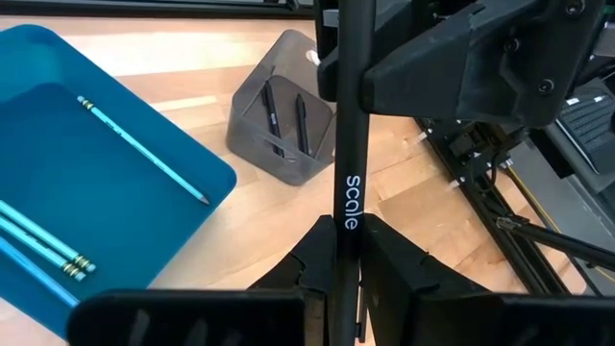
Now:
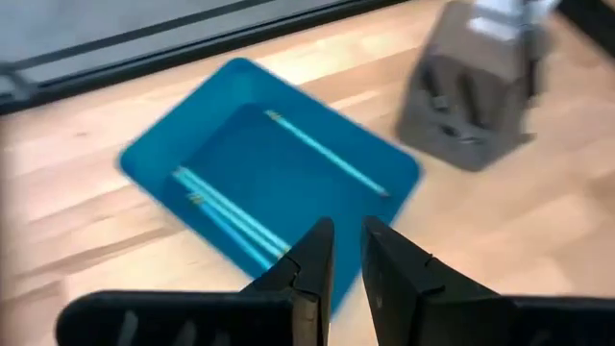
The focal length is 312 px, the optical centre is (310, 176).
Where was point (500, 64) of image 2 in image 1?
hidden
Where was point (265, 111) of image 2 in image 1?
[77, 97]
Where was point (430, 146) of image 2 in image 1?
[255, 158]
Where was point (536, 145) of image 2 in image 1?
hidden
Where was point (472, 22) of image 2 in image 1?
[309, 52]
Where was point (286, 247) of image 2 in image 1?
[78, 257]
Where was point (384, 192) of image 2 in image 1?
[203, 199]
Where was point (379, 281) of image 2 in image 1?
on the gripper
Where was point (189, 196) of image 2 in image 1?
out of view
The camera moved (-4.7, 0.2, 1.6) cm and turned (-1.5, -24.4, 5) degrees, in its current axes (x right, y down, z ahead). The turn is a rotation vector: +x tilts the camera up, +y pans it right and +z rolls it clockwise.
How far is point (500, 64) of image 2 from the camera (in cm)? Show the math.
Same point in image 1: hidden, so can't triangulate
Depth by eye ≈ 44.4 cm
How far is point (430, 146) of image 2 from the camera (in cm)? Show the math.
Same point in image 1: (255, 158)
Lens distortion: small
With the camera's turn undone = (255, 158) rotated by (1.5, 24.4, -5) degrees = (388, 148)
Shift in x = 388 - 430 = -42 px
Pixels from centre = 388 - 310 = 78 px
Depth = (focal length · move right - pixels from centre · move ahead) / shift = (312 · (-4.7) - 78 · 1.6) / (-42) = (-1466.4 - 124.8) / (-42) = -1591.2 / (-42) = 37.9 cm
